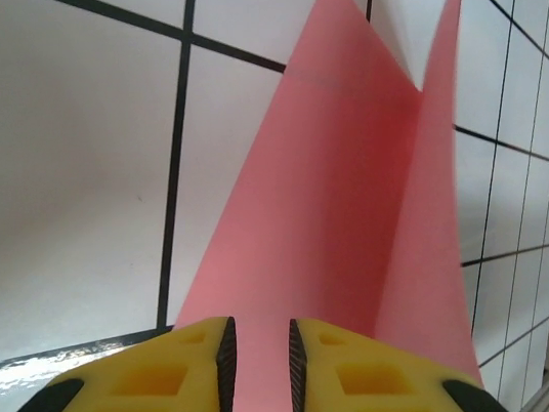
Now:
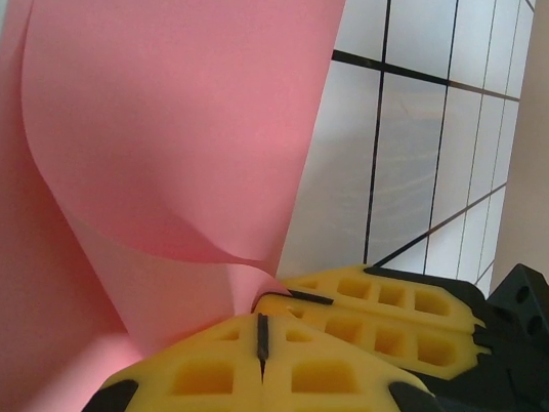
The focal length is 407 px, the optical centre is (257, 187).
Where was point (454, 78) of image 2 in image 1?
[501, 138]
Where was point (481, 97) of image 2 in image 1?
[529, 159]
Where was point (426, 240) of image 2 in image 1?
[478, 266]
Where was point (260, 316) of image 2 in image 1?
on the gripper
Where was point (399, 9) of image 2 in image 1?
[457, 85]
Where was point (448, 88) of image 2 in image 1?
[496, 148]
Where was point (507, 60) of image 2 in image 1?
out of view
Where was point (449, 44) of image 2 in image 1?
[497, 112]
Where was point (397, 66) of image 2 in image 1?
[455, 122]
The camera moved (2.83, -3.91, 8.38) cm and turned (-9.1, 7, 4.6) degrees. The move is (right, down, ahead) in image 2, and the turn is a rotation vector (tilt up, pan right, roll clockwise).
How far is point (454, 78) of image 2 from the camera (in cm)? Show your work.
Match in image 1: (501, 138)
Lens distortion: small
Without the rotation = (501, 138) rotated by (9.1, -7, -4.6) degrees = (438, 59)
Shift in y = 59 - 78 = -19 px
Pixels from centre = 59 - 187 = -128 px
Depth = (focal length · move down - pixels from centre · move ahead) / shift = (407 · (-3.91) - (-128) · 8.38) / (-19) = (-1591.37 - (-1072.64)) / (-19) = -518.73 / (-19) = 27.3 cm
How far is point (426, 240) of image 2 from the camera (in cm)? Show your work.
Match in image 1: (478, 266)
Lens distortion: small
Without the rotation = (478, 266) rotated by (9.1, -7, -4.6) degrees = (417, 183)
Shift in y = 183 - 240 = -57 px
Pixels from centre = 183 - 187 = -4 px
Depth = (focal length · move down - pixels from centre · move ahead) / shift = (407 · (-3.91) - (-4) · 8.38) / (-57) = (-1591.37 - (-33.52)) / (-57) = -1557.85 / (-57) = 27.3 cm
